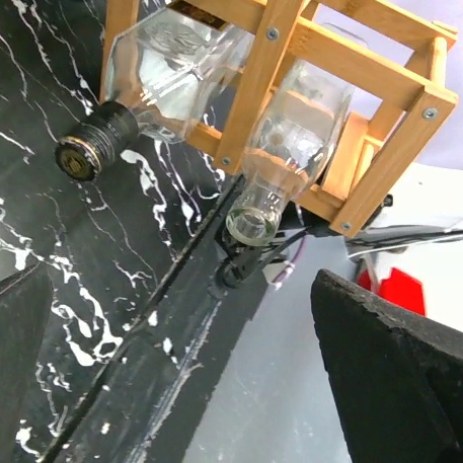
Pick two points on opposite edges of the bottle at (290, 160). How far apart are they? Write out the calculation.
Actual size ≈ 5.2 cm
Edges: (249, 140), (319, 175)
Size in the image = √((319 − 249)² + (175 − 140)²) = 78 px
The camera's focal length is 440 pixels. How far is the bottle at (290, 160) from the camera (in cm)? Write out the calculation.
Distance = focal length × actual size ÷ size in the image = 440 × 5.2 ÷ 78 = 29.3 cm
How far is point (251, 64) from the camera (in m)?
0.279
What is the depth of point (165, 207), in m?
0.411
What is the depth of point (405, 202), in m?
0.437
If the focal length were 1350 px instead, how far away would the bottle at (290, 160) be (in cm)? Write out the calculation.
Distance = focal length × actual size ÷ size in the image = 1350 × 5.2 ÷ 78 = 90.0 cm
